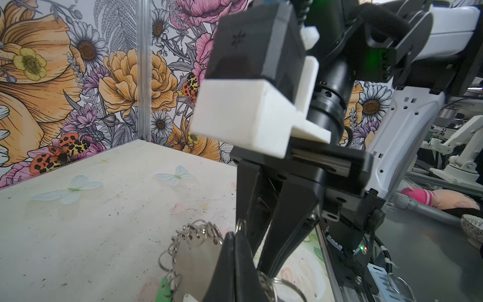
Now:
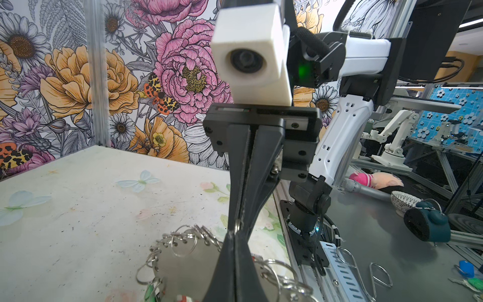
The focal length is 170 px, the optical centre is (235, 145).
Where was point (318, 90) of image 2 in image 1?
[367, 89]
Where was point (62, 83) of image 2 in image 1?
[115, 82]
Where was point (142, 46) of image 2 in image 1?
[183, 48]
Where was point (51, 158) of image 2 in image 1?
[103, 148]
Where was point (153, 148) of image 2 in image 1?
[187, 144]
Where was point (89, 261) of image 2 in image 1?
[130, 246]
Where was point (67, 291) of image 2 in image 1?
[111, 271]
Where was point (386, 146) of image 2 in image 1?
[452, 158]
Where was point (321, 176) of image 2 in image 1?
[371, 189]
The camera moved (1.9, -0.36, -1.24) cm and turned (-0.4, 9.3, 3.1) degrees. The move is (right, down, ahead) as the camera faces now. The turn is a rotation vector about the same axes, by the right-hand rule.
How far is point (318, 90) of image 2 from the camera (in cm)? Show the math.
Match in image 1: (367, 89)
Lens distortion: small
Without the rotation = (367, 89) rotated by (0.4, -9.3, -3.1) degrees = (325, 88)
Disparity in x = 325 - 318 = 7 px, too small to triangulate
Estimated depth ≈ 64.4 cm
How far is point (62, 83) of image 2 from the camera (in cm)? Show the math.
Match in image 1: (115, 82)
Lens distortion: small
Without the rotation = (115, 82) rotated by (0.4, -9.3, -3.1) degrees = (63, 80)
Disparity in y = 80 - 83 = -3 px, too small to triangulate
Estimated depth ≈ 54.9 cm
